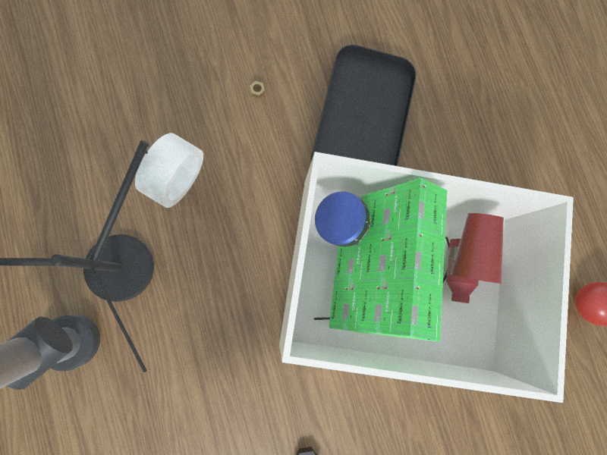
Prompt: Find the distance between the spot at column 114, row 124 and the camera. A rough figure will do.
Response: 0.75m.

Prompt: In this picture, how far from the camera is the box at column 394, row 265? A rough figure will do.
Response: I'd say 0.57m.

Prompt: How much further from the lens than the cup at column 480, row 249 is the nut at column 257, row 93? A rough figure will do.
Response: Around 0.13m, I think.

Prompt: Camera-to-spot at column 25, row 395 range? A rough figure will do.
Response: About 0.67m.

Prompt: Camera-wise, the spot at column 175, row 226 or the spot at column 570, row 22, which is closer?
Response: The spot at column 175, row 226.

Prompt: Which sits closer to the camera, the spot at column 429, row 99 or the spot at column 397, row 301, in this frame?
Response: The closer one is the spot at column 397, row 301.

